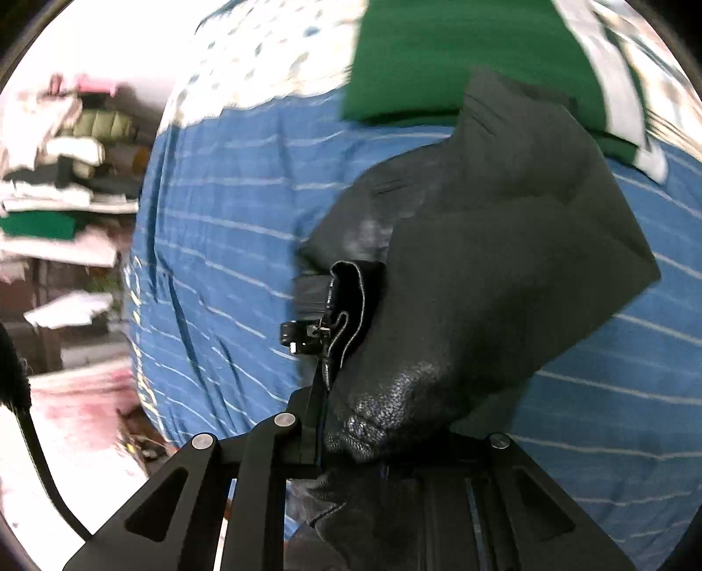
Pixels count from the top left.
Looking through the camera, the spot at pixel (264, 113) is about 27.4 cm away.
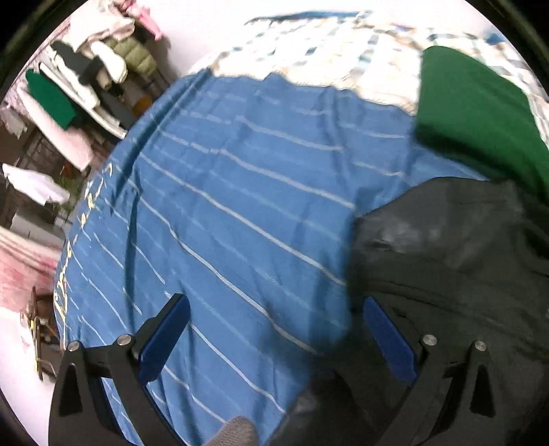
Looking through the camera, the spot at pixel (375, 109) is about 26.6 cm away.
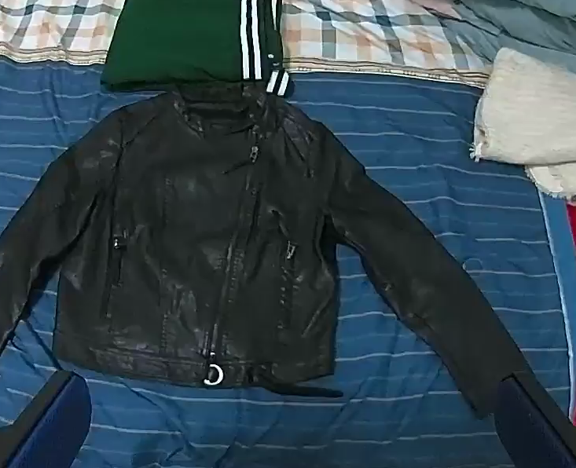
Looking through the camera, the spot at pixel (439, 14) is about 93.2 cm away.
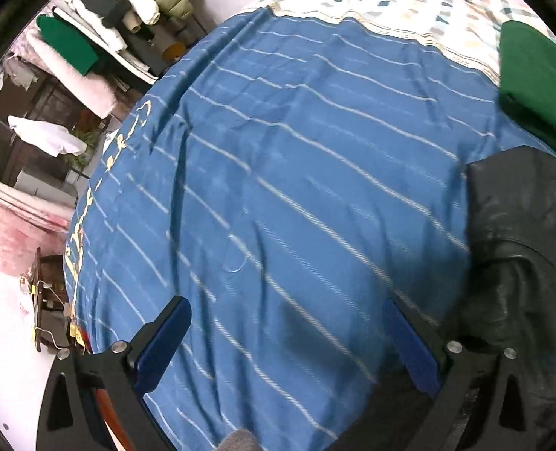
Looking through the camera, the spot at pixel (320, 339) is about 18.0 cm away.
